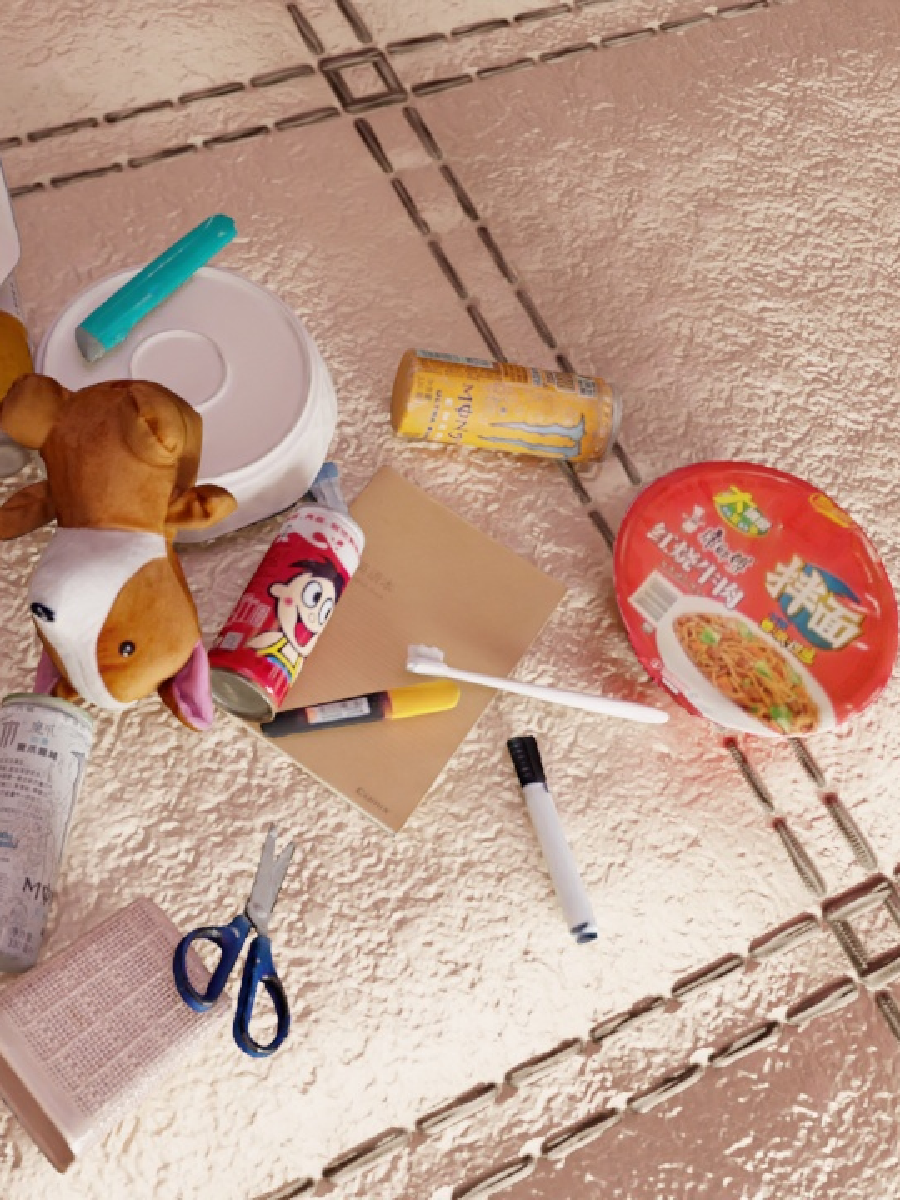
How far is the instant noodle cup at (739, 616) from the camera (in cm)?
98.5
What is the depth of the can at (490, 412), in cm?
102.2
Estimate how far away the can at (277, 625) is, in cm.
92.2
